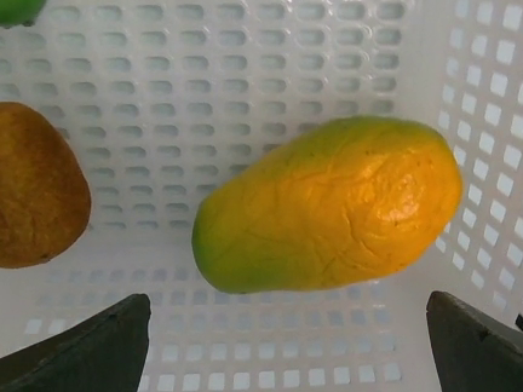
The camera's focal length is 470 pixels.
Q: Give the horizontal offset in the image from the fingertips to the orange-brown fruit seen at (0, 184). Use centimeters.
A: Left 10.5 centimeters
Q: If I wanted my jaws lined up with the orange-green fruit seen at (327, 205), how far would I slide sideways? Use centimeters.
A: Right 1.3 centimeters
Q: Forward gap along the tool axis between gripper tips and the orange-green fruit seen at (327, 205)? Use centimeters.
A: 3.3 centimeters
